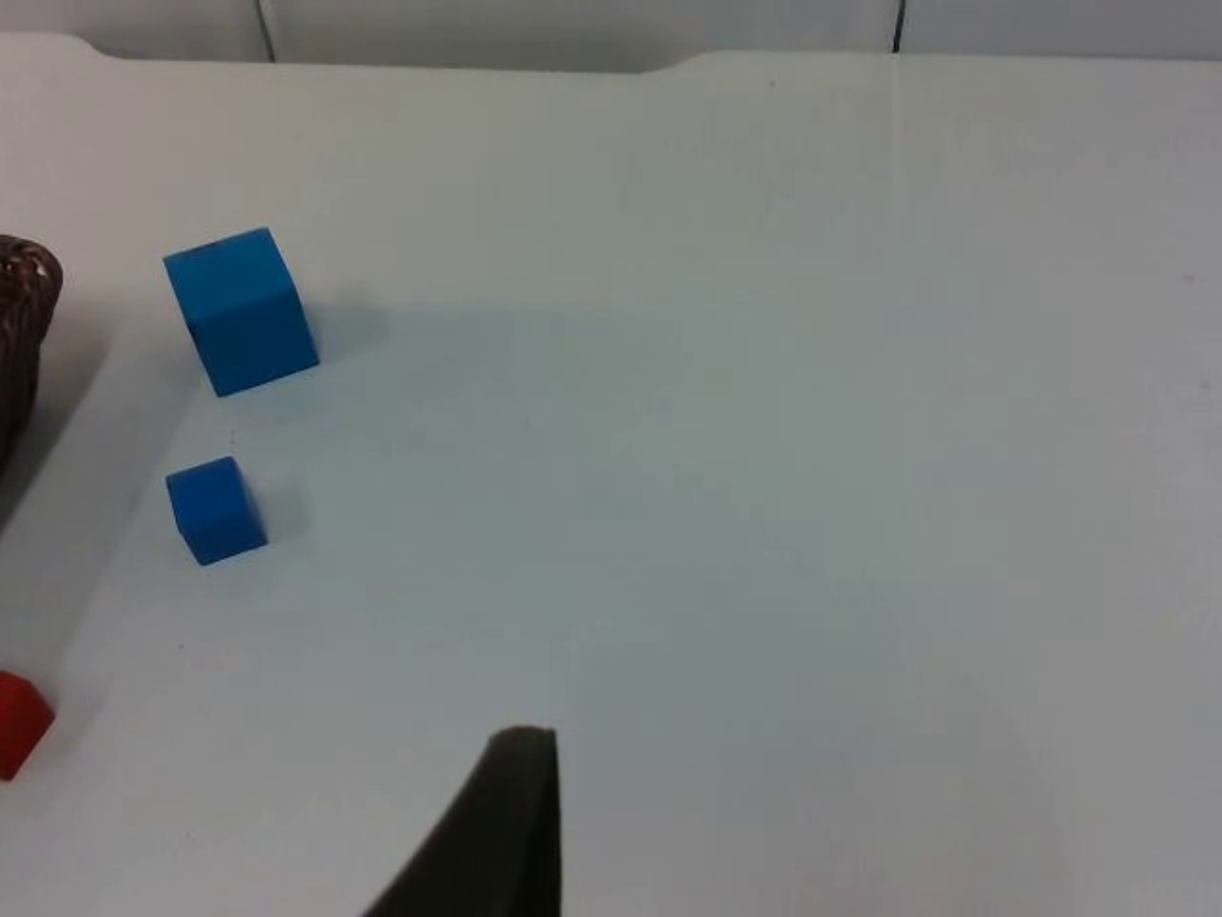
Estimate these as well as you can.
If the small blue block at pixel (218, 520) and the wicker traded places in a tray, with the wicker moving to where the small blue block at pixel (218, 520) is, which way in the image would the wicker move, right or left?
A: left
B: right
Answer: B: right
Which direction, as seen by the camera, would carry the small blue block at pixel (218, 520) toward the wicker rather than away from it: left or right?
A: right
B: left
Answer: B: left
